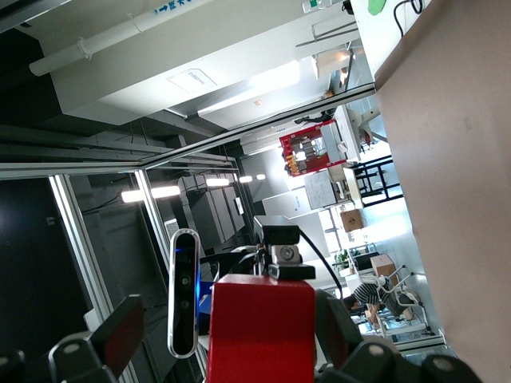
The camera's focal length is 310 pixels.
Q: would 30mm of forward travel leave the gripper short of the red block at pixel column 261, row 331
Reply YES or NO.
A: NO
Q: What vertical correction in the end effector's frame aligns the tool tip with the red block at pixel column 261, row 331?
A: 23mm down
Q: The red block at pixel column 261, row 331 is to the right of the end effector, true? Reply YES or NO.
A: YES
